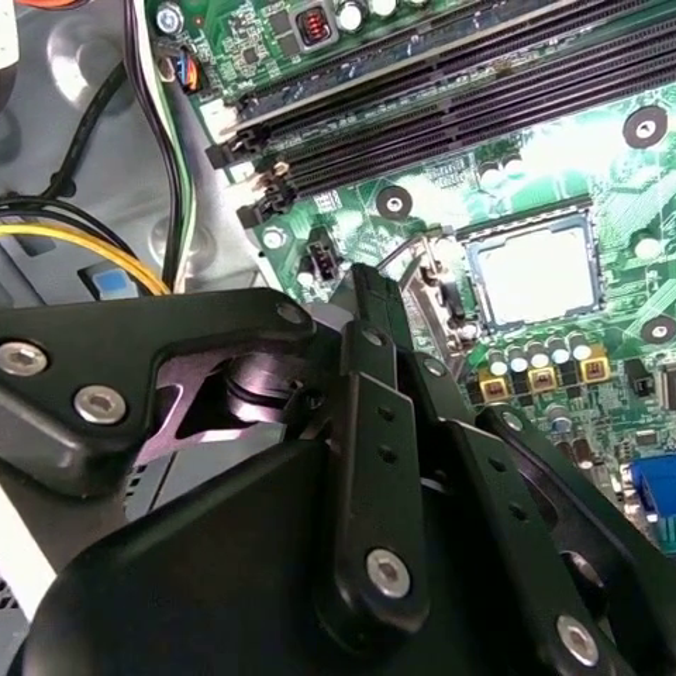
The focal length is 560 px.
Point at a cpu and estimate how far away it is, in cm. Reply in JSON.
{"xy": [535, 276], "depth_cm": 18.7}
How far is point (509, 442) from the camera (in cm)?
11.7
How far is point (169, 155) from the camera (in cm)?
18.0
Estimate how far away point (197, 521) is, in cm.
6.8
